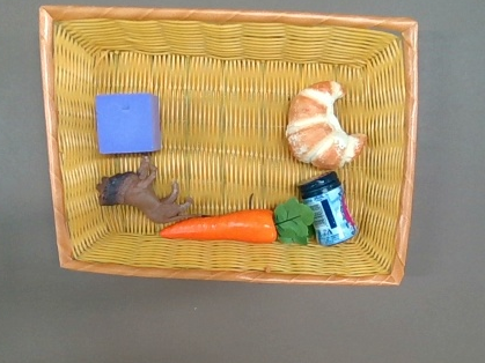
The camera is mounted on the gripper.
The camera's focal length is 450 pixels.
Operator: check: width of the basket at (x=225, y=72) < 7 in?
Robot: No
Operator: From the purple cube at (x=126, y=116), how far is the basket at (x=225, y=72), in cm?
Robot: Around 13.0 cm
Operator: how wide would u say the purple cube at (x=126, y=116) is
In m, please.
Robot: Around 0.065 m
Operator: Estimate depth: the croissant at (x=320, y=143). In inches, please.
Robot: Around 19.7 in
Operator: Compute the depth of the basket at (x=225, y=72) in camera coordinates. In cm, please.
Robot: Around 52.6 cm
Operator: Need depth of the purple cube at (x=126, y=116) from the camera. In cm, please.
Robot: Around 47.9 cm
